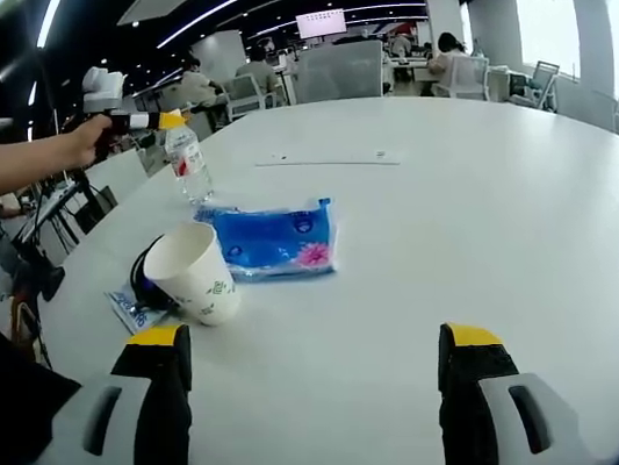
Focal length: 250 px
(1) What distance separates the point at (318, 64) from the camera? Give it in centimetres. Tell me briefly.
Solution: The camera is separated from the point at (318, 64) by 94.3 centimetres.
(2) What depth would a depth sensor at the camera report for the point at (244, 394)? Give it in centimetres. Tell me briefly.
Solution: The z-distance from the camera to the point at (244, 394) is 16.7 centimetres.
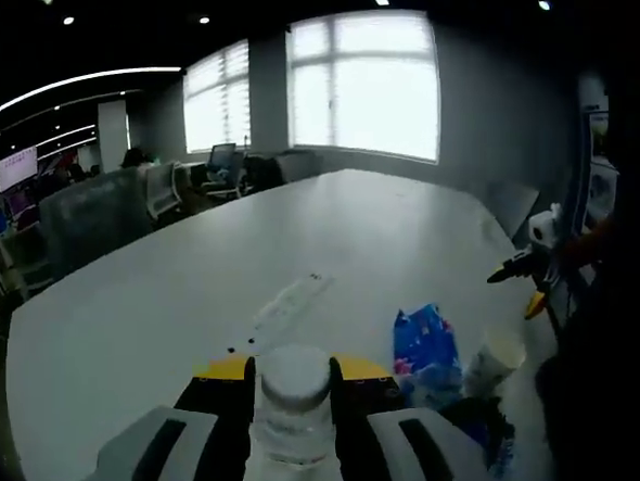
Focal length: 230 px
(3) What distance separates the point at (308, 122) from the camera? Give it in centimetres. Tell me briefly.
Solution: The camera is separated from the point at (308, 122) by 229.3 centimetres.
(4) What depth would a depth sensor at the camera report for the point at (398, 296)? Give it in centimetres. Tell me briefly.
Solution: The z-distance from the camera to the point at (398, 296) is 39.5 centimetres.
